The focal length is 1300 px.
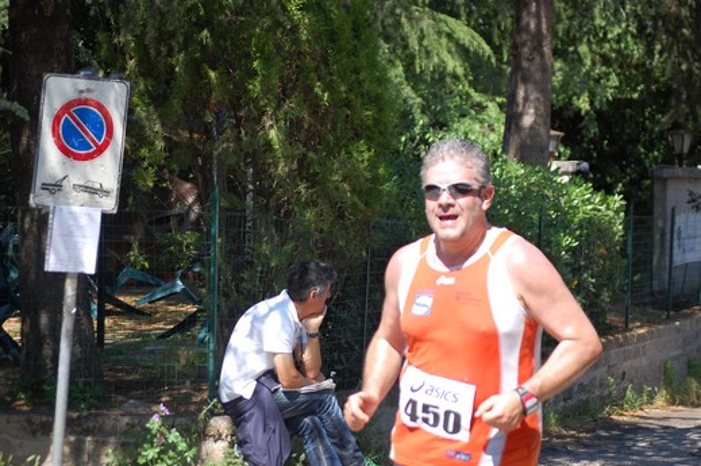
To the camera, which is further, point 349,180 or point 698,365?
point 698,365

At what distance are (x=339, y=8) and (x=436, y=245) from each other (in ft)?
15.1

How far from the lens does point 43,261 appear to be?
8.74 m

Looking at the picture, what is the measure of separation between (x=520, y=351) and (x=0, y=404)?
5.12m

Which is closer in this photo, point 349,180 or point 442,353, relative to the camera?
point 442,353

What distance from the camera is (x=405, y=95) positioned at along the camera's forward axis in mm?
20613

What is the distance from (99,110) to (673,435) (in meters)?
7.09

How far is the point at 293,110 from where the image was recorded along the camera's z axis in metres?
8.58

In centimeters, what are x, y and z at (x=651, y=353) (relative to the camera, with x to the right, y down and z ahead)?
(345, 138, 1486)

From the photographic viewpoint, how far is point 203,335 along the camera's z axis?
28.6ft

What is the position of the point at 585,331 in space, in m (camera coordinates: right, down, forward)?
(0.79, 0.33, 4.38)

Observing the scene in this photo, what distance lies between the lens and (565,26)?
2303cm

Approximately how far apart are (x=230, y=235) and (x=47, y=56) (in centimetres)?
171

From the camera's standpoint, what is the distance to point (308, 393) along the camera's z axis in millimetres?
7829

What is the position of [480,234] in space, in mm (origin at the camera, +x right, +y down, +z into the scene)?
(453, 5, 4543)

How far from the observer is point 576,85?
2338 centimetres

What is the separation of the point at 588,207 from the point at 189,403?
631 cm

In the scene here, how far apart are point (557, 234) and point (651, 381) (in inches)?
126

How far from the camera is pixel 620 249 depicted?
14588 mm

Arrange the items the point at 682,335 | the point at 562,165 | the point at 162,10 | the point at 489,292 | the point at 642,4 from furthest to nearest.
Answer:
the point at 562,165
the point at 682,335
the point at 642,4
the point at 162,10
the point at 489,292

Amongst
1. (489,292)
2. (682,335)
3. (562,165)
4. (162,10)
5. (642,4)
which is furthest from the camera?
(562,165)

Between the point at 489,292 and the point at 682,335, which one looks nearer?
the point at 489,292

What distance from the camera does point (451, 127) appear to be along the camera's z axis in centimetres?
2221
